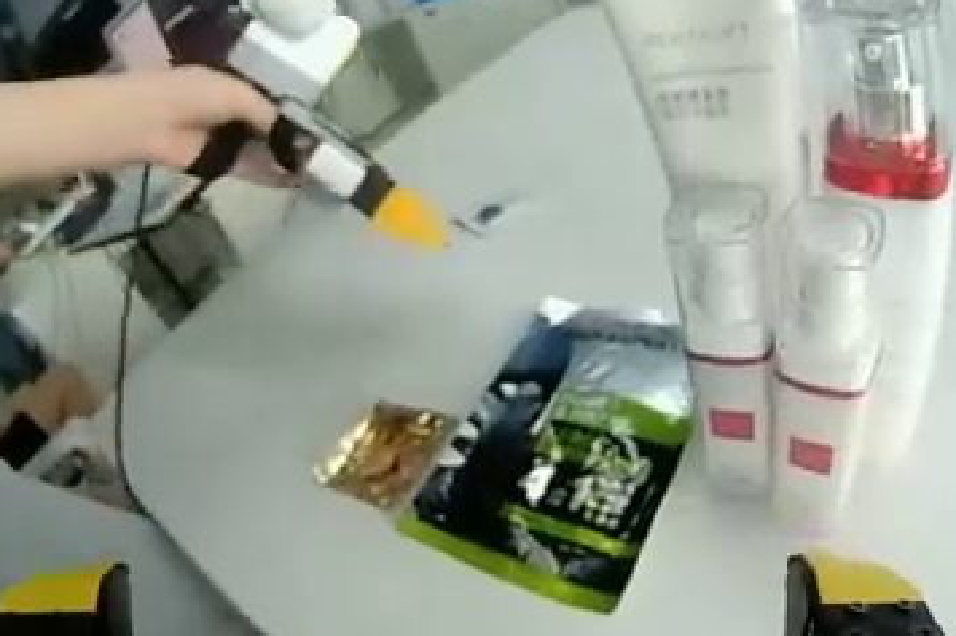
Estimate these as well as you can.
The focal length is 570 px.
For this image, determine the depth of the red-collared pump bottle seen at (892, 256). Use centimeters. 12.0 centimeters
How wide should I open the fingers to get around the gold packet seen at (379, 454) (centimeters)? 6.1 centimeters
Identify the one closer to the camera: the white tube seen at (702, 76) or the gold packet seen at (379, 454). The white tube
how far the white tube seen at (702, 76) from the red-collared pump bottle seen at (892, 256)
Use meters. 0.073 meters
